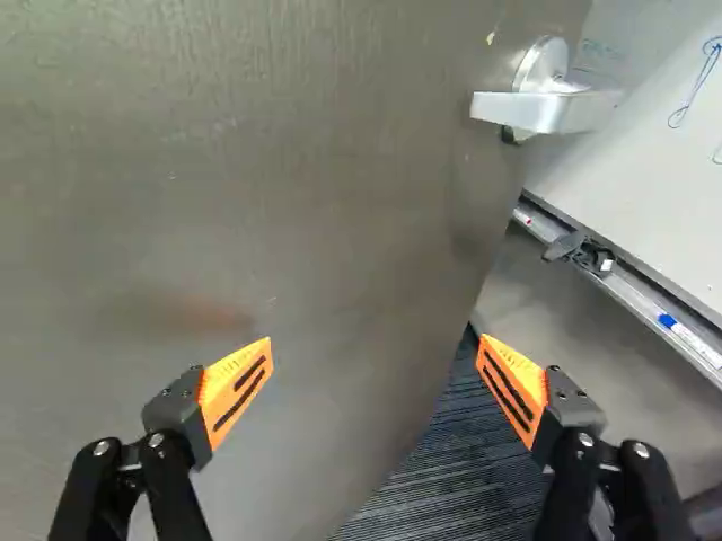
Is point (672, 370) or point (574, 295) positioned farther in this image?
point (574, 295)

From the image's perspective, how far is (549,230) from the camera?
74.2cm

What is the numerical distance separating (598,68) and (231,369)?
3.097 ft

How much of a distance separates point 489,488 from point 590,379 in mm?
461

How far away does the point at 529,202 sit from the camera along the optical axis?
2.801 ft

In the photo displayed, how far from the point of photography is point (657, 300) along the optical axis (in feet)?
1.698

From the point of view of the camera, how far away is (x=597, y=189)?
0.635 meters

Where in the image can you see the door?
(283,224)

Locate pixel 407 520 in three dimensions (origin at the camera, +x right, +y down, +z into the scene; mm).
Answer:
(102, 679, 753)

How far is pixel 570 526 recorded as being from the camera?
2.95 inches

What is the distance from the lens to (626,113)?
1.840ft

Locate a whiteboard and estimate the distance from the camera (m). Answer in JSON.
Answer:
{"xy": [659, 134], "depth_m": 0.505}

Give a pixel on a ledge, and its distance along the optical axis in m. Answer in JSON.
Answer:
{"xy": [631, 296], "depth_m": 0.545}

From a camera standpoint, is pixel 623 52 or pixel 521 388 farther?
pixel 623 52

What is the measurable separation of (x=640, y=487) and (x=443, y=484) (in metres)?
0.937

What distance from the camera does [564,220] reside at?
2.369ft

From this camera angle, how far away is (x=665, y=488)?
0.277ft

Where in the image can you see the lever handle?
[543,111]

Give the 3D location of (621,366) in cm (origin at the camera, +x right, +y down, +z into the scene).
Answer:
(69.1, 23.6, 73.1)

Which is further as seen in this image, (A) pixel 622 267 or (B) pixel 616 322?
(B) pixel 616 322

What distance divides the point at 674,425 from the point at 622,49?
2.858 ft
